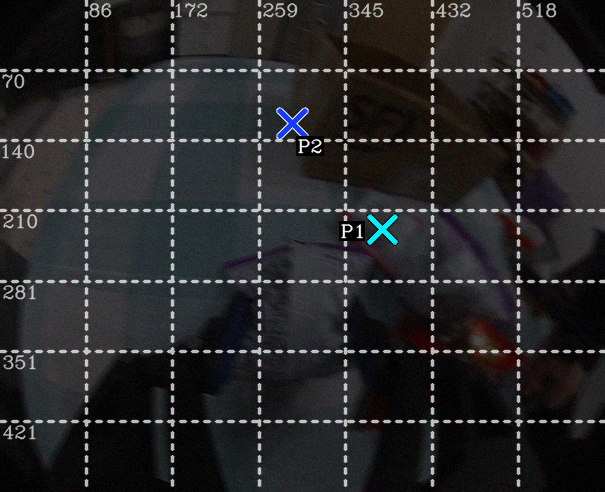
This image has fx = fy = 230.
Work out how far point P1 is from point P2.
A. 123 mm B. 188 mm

B

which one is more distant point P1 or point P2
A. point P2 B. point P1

A

